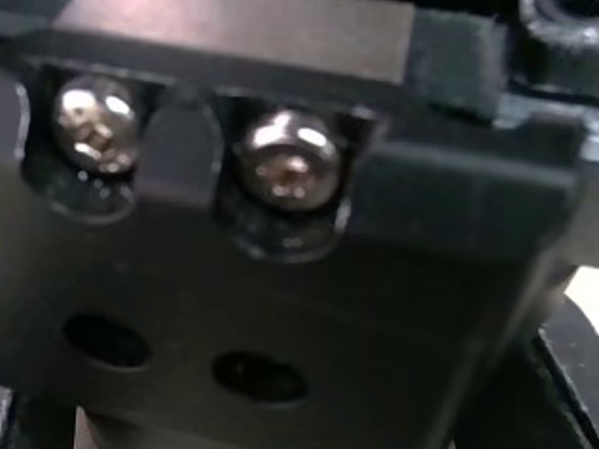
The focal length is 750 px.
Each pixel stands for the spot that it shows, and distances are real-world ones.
how far point (499, 431) from point (57, 345)

44 mm

So how far away from us is point (268, 323) in this picture?

49 mm

Give me the depth of point (499, 431).

75 mm

Is distance camera to point (548, 387) smaller than 30 mm?

no

Report the point-to-point distance between point (148, 334) and point (548, 387).

37 mm

